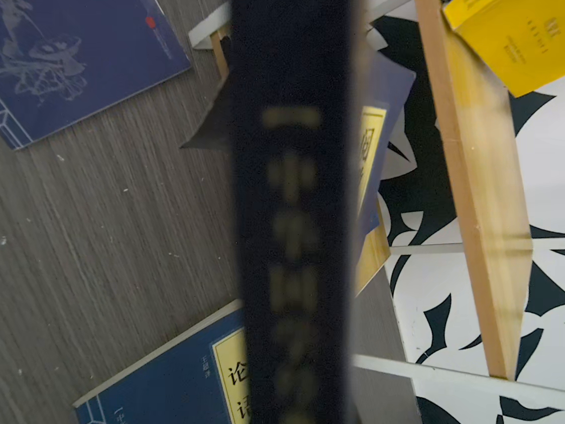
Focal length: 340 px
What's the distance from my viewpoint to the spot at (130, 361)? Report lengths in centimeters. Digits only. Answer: 25.5
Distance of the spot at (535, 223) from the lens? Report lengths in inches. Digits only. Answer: 16.1
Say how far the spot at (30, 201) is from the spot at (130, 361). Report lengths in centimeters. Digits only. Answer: 11.8
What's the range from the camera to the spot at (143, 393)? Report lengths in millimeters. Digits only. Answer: 251
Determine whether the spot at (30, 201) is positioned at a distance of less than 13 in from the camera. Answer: yep
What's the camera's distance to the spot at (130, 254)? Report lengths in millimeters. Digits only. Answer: 258
